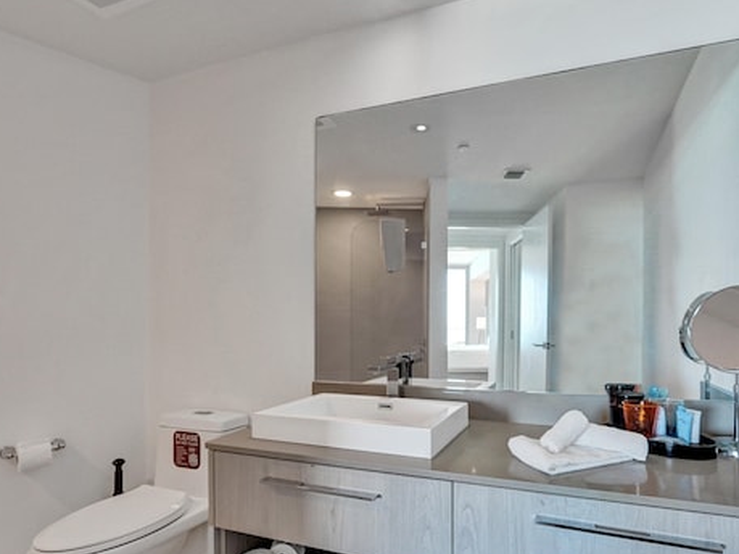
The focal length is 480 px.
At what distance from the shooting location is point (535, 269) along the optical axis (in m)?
1.68

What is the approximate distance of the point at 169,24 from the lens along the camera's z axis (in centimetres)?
207

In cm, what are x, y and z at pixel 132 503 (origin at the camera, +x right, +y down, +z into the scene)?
(-89, 86, 187)

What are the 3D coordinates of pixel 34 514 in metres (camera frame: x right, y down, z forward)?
(-1.44, 1.04, 2.17)

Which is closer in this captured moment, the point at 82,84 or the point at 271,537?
the point at 271,537

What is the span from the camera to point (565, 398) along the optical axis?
1554 millimetres

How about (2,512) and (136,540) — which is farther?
(2,512)

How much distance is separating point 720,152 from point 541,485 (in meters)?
1.15

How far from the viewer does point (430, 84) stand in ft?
6.02

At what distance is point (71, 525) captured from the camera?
1689mm

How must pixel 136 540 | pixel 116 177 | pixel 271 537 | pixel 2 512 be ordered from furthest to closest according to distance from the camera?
pixel 116 177 → pixel 2 512 → pixel 136 540 → pixel 271 537

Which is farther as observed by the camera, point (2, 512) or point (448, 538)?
point (2, 512)

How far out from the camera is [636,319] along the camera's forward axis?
1492 mm

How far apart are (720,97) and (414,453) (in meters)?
1.40

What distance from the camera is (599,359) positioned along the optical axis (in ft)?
5.06

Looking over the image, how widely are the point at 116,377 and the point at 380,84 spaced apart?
1876 millimetres

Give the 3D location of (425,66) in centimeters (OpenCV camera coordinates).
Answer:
(22, -80, 185)

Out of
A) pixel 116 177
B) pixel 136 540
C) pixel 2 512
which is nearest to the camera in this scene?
pixel 136 540

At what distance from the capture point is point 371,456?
128cm

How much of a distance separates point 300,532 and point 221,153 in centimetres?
170

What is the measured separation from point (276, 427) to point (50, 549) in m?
0.81

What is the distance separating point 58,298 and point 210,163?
913 millimetres

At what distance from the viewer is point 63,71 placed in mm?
2357
